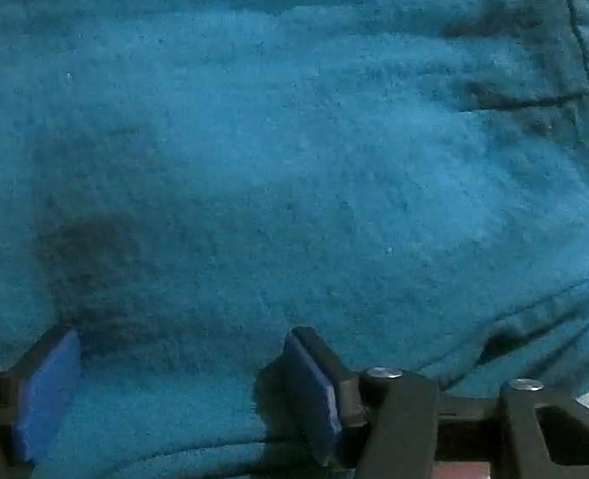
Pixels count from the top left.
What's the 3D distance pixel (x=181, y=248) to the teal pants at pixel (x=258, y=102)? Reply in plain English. 4.5 cm or so.
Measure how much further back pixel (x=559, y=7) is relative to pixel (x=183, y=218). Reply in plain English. Approximately 6.4 cm.
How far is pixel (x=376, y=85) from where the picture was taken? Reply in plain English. 17.8 cm.
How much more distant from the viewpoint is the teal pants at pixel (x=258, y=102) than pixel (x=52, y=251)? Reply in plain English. Looks like 2.5 cm.
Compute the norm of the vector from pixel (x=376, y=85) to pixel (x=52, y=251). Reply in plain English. Close to 9.8 cm.
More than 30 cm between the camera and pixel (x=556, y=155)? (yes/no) No.
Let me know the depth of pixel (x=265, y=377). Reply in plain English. 13.8 cm or so.
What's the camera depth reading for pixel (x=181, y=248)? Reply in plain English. Depth: 14.1 cm.
